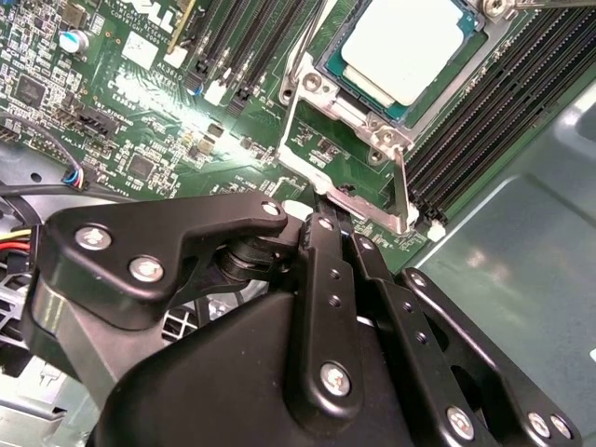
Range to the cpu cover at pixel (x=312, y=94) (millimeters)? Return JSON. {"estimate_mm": 172}
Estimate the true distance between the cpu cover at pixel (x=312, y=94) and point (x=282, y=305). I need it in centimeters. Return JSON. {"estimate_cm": 11.9}
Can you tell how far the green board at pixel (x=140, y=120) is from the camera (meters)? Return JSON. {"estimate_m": 0.181}
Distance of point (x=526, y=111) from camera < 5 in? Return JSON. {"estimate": false}
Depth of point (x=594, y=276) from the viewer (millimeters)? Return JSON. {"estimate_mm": 137}
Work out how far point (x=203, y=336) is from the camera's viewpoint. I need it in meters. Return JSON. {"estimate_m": 0.067}
